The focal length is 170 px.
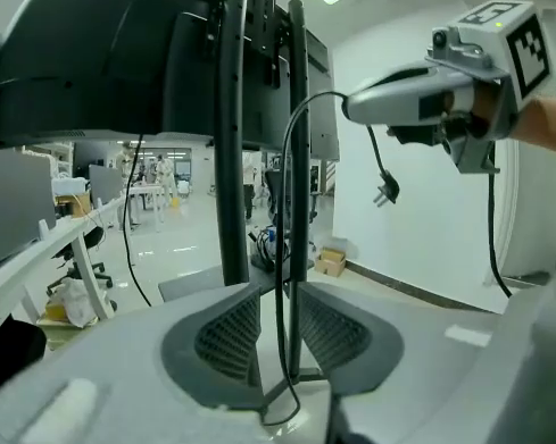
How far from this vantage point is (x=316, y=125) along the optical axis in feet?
1.826

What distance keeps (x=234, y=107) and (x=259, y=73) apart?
22.1cm

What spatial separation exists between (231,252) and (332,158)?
0.577 meters

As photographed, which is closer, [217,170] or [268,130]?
[217,170]

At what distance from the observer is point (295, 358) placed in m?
0.553

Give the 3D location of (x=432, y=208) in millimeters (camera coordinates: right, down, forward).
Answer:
(1081, -67, 966)

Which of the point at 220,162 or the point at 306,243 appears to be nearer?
the point at 220,162

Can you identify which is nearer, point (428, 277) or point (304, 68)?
point (304, 68)

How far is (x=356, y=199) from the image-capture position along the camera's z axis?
147.6 centimetres

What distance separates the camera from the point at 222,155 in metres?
0.254

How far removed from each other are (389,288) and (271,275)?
4.304ft

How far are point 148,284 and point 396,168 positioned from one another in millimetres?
2248

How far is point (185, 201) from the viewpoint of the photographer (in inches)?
150.56

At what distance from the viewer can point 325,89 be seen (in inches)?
22.03

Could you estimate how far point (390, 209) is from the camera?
4.038 feet

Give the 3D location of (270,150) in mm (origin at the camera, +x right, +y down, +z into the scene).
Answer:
(-22, -198, 447)

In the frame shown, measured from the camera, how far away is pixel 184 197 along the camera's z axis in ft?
12.444

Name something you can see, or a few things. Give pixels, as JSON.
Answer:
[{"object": "plug", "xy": [388, 187]}, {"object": "cable", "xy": [283, 156]}]
